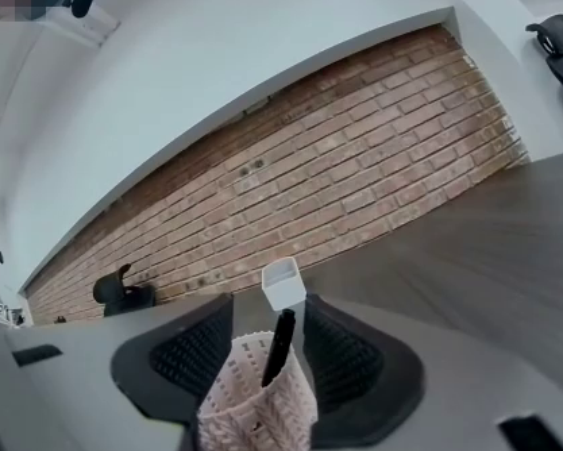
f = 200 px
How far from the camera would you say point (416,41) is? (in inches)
23.0 in

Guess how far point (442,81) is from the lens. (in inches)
23.1 in

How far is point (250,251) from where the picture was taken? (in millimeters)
824 mm

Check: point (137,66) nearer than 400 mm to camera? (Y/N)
N

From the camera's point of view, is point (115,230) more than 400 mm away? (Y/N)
Y

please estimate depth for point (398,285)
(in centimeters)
32.3 cm

